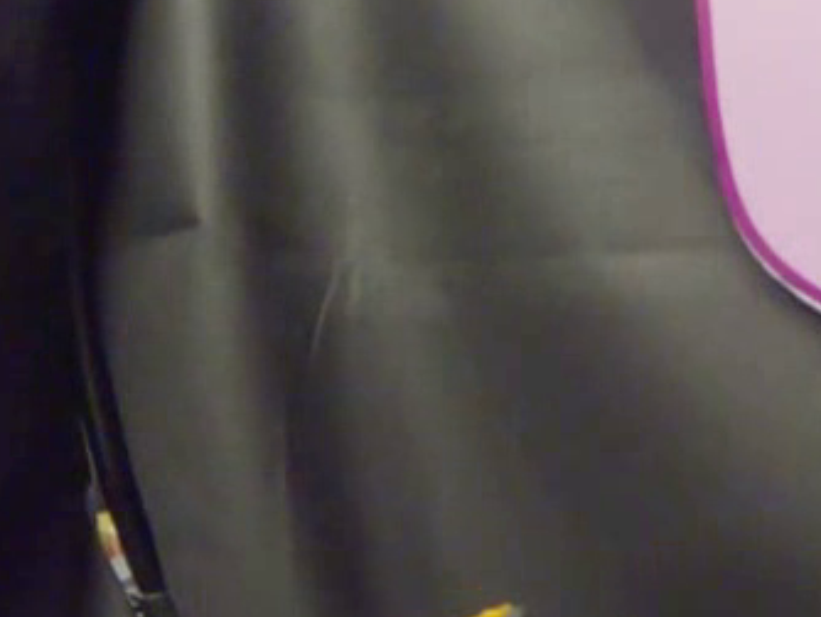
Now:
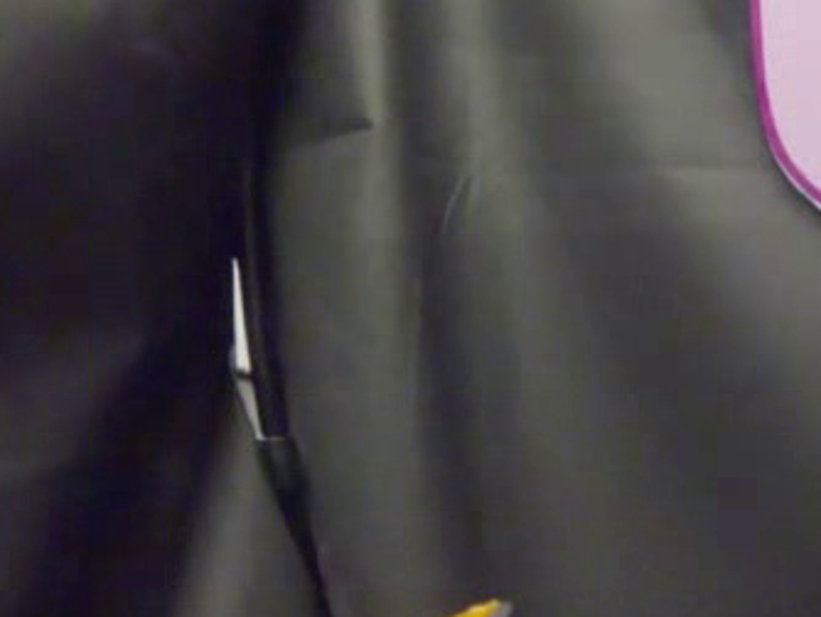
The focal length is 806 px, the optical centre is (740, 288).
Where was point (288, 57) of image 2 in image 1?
[114, 128]
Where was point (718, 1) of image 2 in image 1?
[657, 26]
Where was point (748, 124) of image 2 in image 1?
[702, 190]
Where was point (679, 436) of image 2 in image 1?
[643, 583]
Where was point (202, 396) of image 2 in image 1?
[63, 544]
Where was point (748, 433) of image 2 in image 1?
[728, 577]
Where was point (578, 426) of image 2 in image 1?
[517, 576]
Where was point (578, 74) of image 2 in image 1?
[477, 129]
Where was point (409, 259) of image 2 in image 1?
[276, 390]
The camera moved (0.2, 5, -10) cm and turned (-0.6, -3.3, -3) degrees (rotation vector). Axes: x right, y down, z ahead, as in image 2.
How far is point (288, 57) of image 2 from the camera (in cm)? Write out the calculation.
Same point in image 1: (114, 128)
Lens distortion: too large to triangulate
Depth by eye ≈ 36.5 cm
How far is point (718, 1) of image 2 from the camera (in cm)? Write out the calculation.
Same point in image 1: (657, 26)
Lens distortion: too large to triangulate
Depth by eye ≈ 40.9 cm
